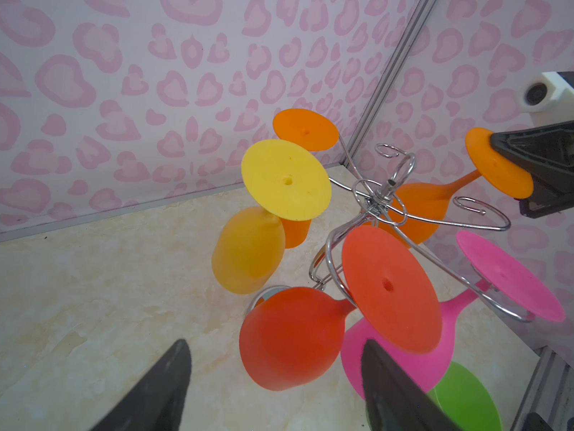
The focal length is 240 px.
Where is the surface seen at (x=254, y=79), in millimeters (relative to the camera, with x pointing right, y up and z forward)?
(-75, 282, 530)

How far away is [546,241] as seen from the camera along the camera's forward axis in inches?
23.78

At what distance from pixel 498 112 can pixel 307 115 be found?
0.600 meters

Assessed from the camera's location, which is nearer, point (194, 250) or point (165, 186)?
point (194, 250)

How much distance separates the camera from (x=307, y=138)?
263 mm

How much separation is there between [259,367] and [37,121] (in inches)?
18.83

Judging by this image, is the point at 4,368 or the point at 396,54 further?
the point at 396,54

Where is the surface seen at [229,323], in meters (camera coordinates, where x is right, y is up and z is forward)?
(-0.107, -0.183, 0.432)

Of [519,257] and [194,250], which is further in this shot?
[519,257]

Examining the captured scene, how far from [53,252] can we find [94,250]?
6.4cm

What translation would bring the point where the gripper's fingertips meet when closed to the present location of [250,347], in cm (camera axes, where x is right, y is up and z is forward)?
(-2.9, -6.5, 13.1)

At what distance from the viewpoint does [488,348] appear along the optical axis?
22.67 inches

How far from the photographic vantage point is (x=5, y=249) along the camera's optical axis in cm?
39.3

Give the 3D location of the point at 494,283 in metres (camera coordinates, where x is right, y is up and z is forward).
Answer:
(0.137, -0.042, 0.168)

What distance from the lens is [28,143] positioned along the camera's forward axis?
36.7cm

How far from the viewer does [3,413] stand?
278 millimetres

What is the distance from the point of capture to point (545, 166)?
0.237 meters

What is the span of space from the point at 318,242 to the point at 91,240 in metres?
0.494

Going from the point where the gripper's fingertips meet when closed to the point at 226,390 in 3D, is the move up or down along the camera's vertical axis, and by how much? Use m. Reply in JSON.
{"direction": "down", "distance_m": 0.203}

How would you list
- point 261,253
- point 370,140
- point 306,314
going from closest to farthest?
point 306,314, point 261,253, point 370,140

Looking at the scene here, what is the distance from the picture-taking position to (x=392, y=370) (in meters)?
0.076

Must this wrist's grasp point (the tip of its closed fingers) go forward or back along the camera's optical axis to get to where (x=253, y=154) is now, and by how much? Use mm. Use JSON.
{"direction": "forward", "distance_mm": 94}

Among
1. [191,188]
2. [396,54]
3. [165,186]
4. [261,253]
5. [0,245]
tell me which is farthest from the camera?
[396,54]

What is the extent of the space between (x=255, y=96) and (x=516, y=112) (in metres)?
0.609

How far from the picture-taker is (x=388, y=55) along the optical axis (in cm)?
72.4

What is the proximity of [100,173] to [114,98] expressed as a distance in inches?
5.85

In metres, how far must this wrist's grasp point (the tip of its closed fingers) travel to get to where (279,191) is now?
0.111
